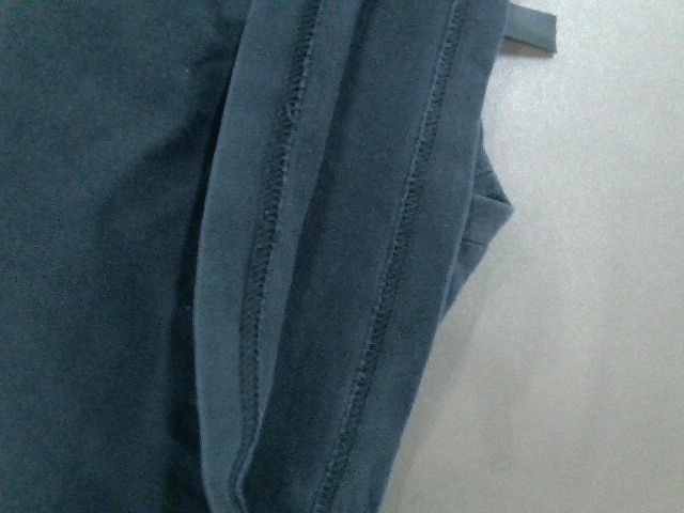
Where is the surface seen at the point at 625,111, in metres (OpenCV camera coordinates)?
(0.108, -0.055, 0.188)

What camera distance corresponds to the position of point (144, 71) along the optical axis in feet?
0.50

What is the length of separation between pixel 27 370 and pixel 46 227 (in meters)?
0.04

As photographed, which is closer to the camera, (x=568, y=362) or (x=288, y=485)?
(x=288, y=485)

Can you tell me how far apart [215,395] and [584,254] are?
13.6 centimetres

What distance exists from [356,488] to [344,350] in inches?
1.66

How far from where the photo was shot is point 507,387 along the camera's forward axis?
17.0cm

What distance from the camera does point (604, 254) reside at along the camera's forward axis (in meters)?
0.18

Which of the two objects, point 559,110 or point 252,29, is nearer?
point 252,29

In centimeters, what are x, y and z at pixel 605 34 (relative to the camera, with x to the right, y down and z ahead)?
(10.2, -8.5, 19.1)

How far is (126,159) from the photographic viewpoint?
14.8 cm

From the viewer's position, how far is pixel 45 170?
0.14 metres

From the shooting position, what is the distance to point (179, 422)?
0.491ft

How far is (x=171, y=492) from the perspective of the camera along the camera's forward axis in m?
0.15

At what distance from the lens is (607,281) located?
0.18 m

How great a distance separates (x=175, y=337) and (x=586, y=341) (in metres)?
0.14

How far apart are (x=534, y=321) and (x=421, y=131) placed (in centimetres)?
7.7

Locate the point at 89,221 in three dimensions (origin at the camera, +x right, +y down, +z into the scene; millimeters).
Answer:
(-75, -10, 145)

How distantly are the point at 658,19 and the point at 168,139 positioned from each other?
19.3cm

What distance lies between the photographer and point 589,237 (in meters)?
0.18

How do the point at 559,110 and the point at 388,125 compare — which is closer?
the point at 388,125
